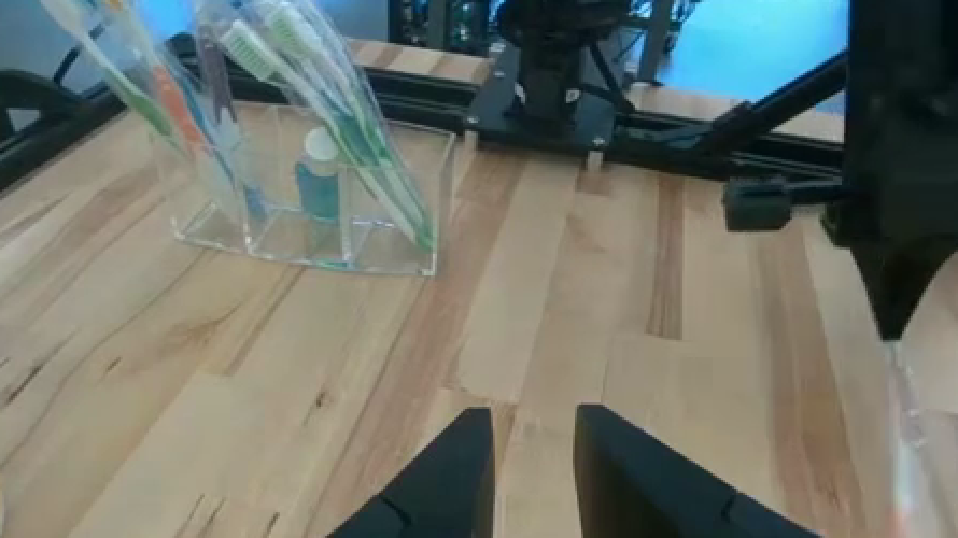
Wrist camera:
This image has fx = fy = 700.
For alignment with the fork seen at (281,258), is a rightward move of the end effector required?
I don't see a fork.
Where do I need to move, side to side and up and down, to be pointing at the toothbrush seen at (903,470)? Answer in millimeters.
Needs 212mm to the right and 150mm down to point at the toothbrush seen at (903,470).
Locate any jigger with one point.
This photo doesn't show any jigger.
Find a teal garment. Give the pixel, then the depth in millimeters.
No teal garment in view, so I can't say.
